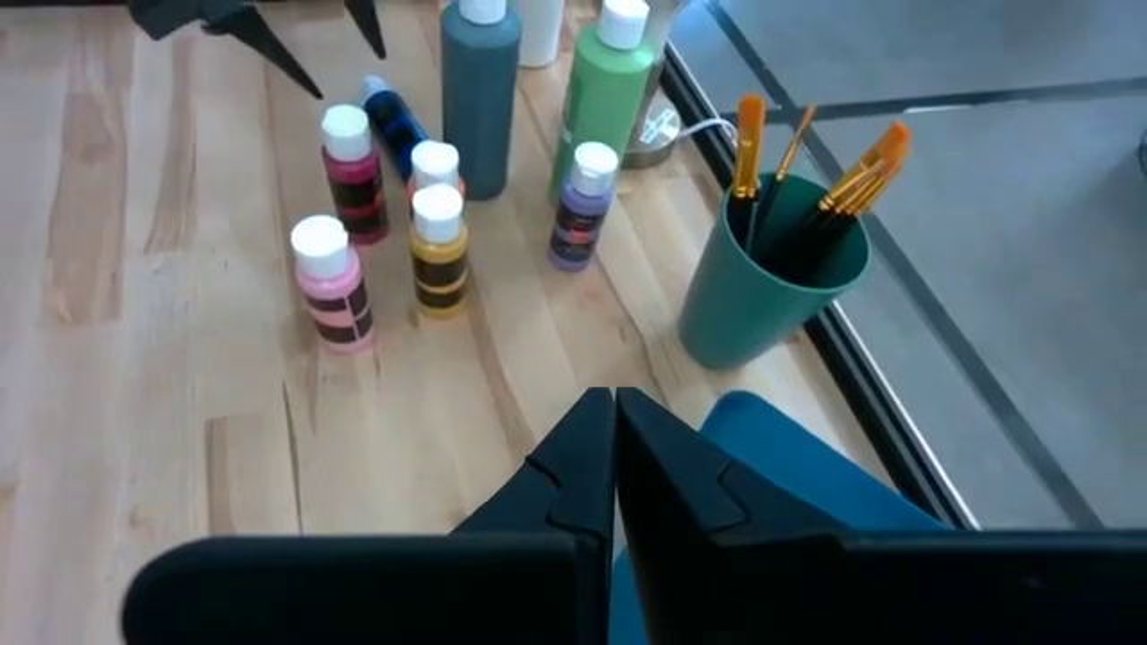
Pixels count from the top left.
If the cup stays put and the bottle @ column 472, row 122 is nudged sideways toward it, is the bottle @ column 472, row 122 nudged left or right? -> right
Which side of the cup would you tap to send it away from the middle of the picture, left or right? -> left
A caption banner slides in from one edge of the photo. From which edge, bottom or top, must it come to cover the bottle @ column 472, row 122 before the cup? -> top
